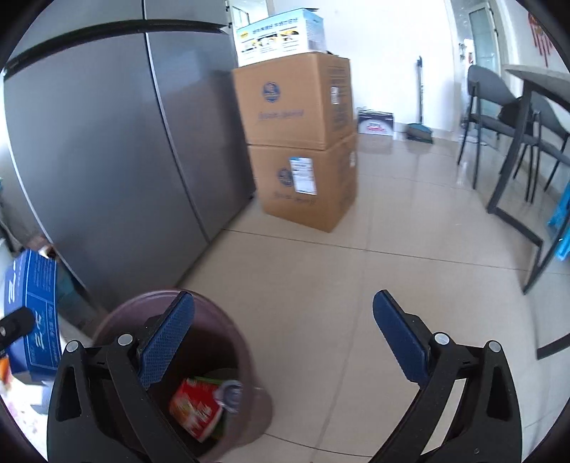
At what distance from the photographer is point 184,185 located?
1.961ft

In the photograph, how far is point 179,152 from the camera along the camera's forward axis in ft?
1.818

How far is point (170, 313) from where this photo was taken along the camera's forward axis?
0.084m

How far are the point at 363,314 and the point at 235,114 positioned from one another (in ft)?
2.708

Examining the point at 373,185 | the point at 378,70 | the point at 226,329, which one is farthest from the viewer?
the point at 378,70

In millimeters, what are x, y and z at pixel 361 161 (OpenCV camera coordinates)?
(472, -442, 1259)

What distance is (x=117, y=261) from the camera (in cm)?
40.6

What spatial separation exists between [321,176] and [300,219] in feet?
0.695

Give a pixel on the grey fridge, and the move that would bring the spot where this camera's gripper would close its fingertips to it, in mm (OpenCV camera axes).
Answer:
(107, 160), offset (-396, -196, 220)

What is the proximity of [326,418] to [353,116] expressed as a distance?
92.7 cm

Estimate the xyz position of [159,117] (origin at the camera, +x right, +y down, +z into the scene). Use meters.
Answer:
(-0.336, -0.308, 0.458)

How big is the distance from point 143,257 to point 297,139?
1.833ft

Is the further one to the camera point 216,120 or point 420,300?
point 216,120

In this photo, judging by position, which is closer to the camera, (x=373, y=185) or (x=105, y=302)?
(x=105, y=302)

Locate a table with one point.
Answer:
[543,74]

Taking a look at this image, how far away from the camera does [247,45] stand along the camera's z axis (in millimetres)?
506

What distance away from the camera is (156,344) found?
67mm

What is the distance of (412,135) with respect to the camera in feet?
5.276

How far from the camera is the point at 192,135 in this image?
0.591 metres
